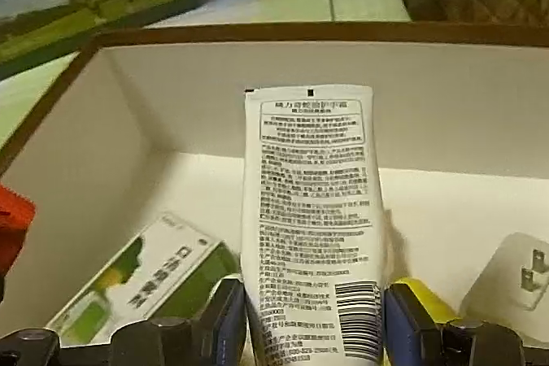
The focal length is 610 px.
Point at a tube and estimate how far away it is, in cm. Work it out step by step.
Pixel: (314, 211)
Opposite edges: (243, 275), (379, 275)
Size in the image = 379 − 243 = 136 px
Physical size ≈ 3.3 cm
Distance = focal length × physical size / size in the image = 610 × 3.3 / 136 = 14.8 cm
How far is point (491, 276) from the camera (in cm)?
30.4
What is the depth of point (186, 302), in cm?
34.8
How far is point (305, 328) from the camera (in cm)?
13.5
